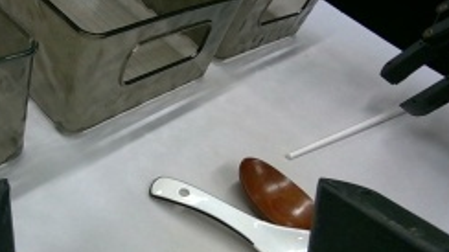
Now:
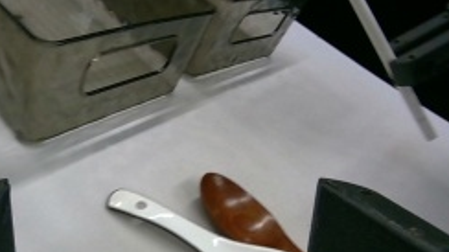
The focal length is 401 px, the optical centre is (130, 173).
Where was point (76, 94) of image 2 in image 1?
[115, 84]
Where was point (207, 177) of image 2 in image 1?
[245, 162]
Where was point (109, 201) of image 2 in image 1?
[151, 189]
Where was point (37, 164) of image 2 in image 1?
[79, 155]
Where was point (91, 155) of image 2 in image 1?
[129, 143]
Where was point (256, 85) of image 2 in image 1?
[283, 66]
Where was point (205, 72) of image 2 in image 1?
[232, 55]
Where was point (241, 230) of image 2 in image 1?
[282, 214]
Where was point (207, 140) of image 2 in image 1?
[239, 124]
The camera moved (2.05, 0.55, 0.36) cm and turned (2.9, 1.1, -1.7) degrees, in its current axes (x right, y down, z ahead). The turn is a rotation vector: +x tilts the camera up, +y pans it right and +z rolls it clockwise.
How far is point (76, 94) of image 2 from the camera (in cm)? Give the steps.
Match in image 1: (115, 84)
Lens distortion: small
With the camera's turn undone = (115, 84) rotated by (-2.9, -1.1, 1.7) degrees = (110, 104)
Shift in x = 110 - 76 = 34 px
Pixels from centre = 110 - 130 = -20 px
Depth = (focal length * move right - pixels from centre * move ahead) / shift = (401 * 2.05 - (-20) * 0.36) / 34 = (822.05 - (-7.2)) / 34 = 829.25 / 34 = 24.4 cm
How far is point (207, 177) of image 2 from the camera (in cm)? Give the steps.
Match in image 1: (245, 162)
Lens distortion: small
With the camera's turn undone = (245, 162) rotated by (-2.9, -1.1, 1.7) degrees = (237, 186)
Shift in x = 237 - 207 = 30 px
Pixels from centre = 237 - 130 = 107 px
Depth = (focal length * move right - pixels from centre * move ahead) / shift = (401 * 2.05 - 107 * 0.36) / 30 = (822.05 - 38.52) / 30 = 783.53 / 30 = 26.1 cm
